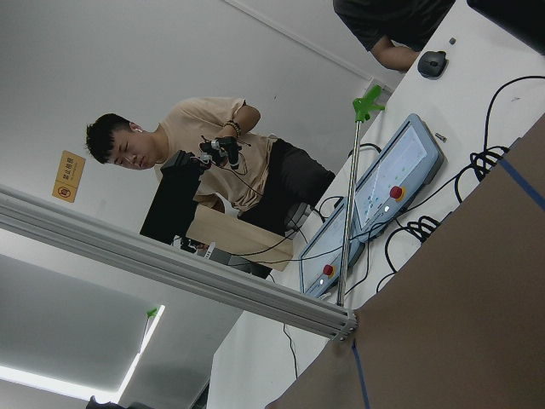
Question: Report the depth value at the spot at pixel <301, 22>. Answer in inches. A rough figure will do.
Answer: 88 inches

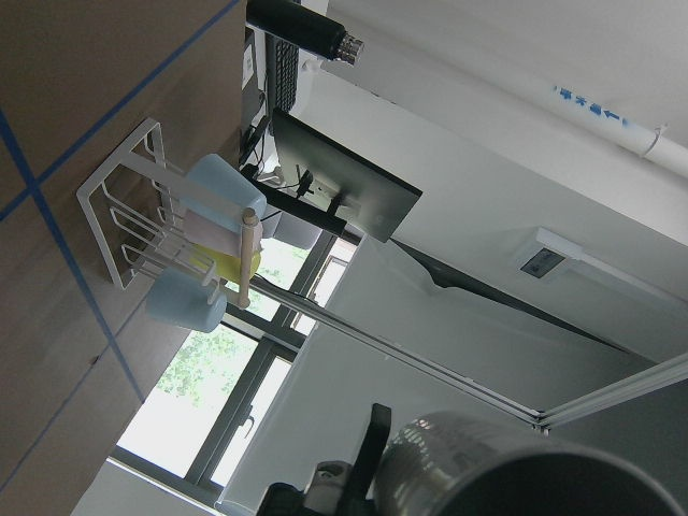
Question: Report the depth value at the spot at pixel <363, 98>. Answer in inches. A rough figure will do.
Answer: 91 inches

